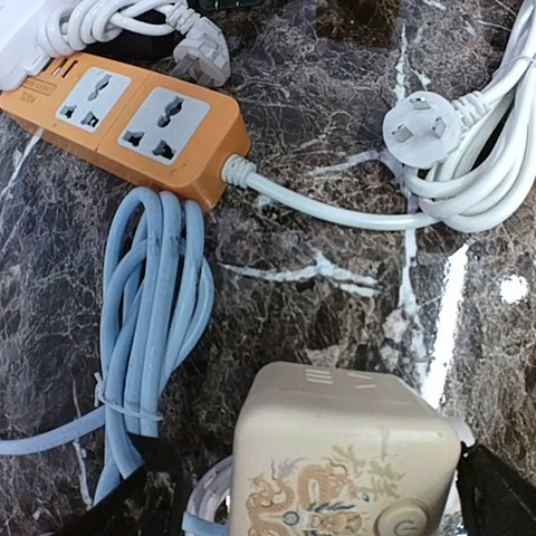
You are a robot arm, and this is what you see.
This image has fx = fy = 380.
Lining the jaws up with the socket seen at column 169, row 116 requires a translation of 70 mm to the left and 87 mm up.
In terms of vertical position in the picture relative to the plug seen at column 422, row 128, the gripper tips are further down.
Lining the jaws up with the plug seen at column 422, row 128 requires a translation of 41 mm to the right and 80 mm up.
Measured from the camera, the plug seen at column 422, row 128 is 151 mm away.
